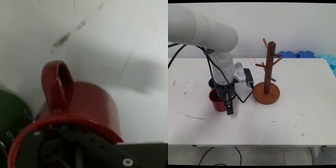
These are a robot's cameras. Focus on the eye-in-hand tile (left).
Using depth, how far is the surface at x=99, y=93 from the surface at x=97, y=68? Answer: 3.2 cm
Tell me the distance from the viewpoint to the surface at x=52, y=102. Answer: 14.5 cm
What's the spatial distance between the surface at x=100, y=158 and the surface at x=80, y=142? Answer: 1.7 cm
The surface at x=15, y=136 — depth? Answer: 19.4 cm
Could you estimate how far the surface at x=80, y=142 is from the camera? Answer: 11.4 cm
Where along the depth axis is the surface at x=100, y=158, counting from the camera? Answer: 10.0 cm
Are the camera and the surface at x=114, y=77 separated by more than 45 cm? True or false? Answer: false
